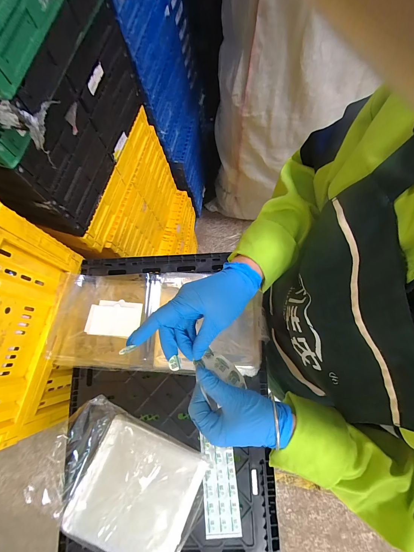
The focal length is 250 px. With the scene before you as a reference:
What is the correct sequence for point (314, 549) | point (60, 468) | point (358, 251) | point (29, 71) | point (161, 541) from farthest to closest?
point (314, 549), point (60, 468), point (161, 541), point (29, 71), point (358, 251)

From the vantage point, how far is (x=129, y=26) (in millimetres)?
618

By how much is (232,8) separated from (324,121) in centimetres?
39.3

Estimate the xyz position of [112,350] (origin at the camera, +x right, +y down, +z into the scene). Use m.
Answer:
(-0.192, 0.158, 0.521)

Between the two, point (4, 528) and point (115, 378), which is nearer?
point (115, 378)

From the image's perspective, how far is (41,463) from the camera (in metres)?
1.214

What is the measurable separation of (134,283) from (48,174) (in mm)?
240

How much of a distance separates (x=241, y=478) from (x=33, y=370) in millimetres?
453

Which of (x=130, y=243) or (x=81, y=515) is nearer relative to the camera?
(x=81, y=515)

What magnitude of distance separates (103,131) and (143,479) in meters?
0.691

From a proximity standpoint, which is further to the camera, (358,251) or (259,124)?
(259,124)

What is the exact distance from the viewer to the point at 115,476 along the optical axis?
44.4 centimetres

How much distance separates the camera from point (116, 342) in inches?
20.66

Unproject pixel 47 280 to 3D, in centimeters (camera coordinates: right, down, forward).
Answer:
(-30.7, 1.3, 51.2)

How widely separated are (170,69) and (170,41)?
0.063m

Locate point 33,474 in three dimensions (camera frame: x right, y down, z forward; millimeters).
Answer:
(-834, 968, 1196)

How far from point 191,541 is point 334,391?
39.3cm

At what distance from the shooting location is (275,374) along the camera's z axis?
1.941 feet

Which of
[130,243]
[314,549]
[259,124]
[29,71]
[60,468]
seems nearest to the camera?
[29,71]

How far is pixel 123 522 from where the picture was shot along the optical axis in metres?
0.414

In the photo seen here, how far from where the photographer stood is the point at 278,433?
11.03 inches

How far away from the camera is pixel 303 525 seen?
3.452 feet

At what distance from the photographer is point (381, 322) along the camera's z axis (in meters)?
0.215
